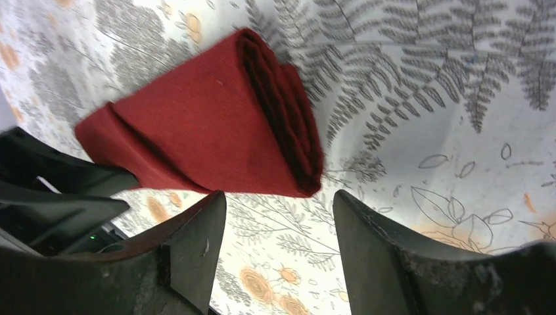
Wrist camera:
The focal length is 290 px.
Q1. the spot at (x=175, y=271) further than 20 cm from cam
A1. No

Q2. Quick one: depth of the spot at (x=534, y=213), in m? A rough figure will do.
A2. 0.11 m

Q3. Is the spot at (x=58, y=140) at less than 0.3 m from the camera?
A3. No

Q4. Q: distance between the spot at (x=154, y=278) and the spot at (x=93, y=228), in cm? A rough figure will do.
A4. 24 cm

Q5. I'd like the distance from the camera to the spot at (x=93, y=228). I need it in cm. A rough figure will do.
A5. 26 cm

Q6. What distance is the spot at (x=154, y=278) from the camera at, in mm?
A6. 67 mm

